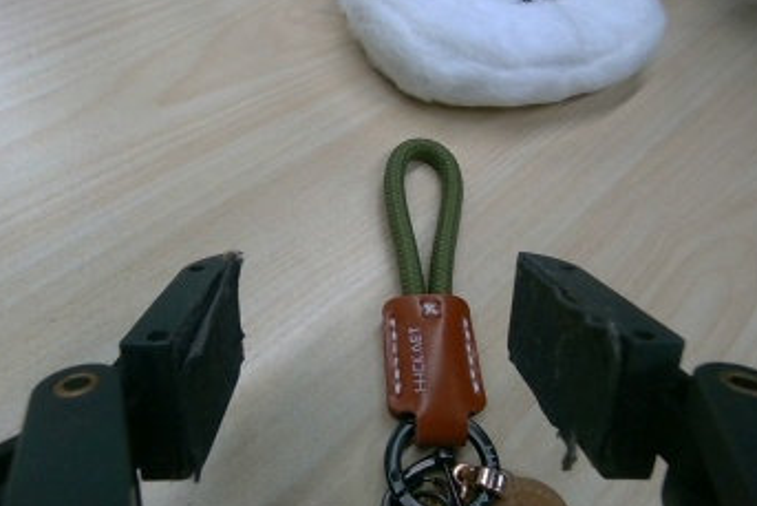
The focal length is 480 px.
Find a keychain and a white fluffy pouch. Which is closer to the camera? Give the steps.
Keychain: pixel (440, 489), depth ≈ 11.3 cm
White fluffy pouch: pixel (475, 47), depth ≈ 17.7 cm
Comparison: 11.3 < 17.7
Closer to the camera: keychain
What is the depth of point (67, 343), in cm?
12.6
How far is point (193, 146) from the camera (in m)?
0.167
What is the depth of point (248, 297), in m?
0.140
